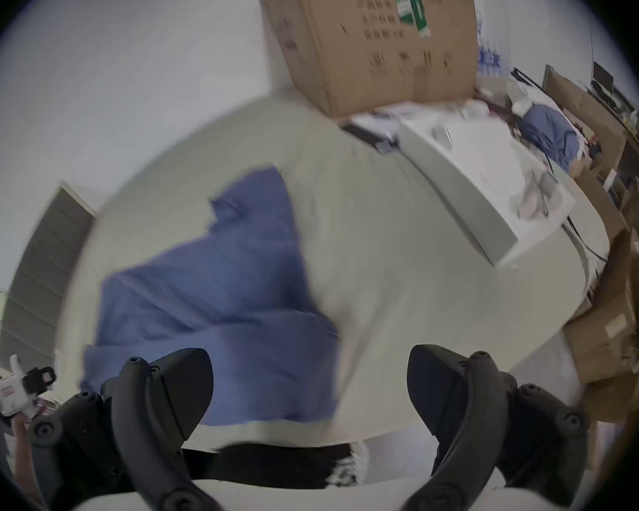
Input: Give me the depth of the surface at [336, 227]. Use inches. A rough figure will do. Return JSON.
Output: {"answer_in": 12}
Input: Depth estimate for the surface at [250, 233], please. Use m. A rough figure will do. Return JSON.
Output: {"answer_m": 0.31}
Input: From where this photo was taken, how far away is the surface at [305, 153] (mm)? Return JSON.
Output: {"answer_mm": 412}
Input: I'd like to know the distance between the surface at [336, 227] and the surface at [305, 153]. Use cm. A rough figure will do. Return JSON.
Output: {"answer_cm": 21}
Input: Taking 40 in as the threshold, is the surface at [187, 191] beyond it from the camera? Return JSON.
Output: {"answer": false}
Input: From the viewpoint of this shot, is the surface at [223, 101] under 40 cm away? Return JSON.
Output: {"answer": false}
